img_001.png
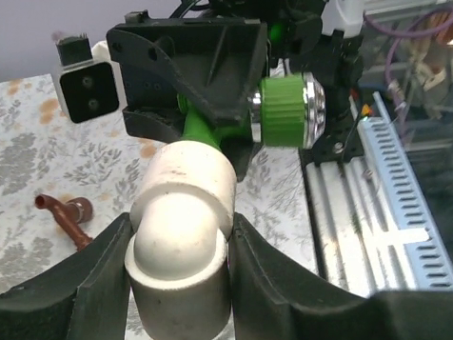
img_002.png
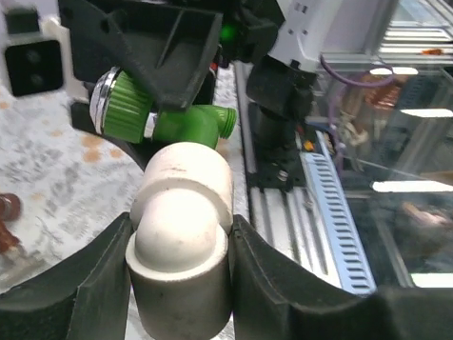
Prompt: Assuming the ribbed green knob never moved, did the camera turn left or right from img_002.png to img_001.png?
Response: Left

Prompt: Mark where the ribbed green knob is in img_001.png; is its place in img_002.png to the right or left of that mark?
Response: Left

